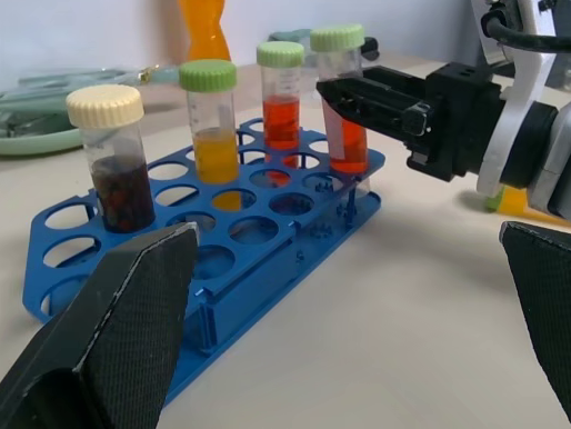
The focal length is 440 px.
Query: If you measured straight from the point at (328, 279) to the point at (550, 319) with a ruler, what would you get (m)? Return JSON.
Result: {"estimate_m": 0.200}
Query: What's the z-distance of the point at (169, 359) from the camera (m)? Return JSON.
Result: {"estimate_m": 0.084}
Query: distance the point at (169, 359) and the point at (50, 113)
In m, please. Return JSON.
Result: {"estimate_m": 0.449}
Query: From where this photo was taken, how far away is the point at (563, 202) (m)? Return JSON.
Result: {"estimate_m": 0.210}
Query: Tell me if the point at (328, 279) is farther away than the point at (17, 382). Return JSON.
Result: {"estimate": true}
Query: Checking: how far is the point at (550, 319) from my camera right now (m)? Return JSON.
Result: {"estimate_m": 0.081}
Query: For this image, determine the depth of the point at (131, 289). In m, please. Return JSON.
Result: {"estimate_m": 0.071}
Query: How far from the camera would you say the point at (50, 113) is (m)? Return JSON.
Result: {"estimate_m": 0.455}
